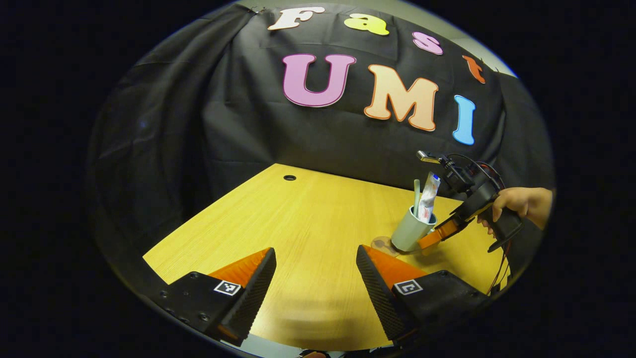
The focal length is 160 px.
The camera depth at the point at (415, 86) is 474 millimeters.
Of the cup near (411, 231) and the wooden desktop near (308, 223), the one nearer the lens is the cup.
The camera depth at the point at (440, 214) is 531 millimeters.
The coaster near (381, 244) is at a depth of 362 millimeters.
The camera depth at the point at (309, 129) is 677 millimeters.
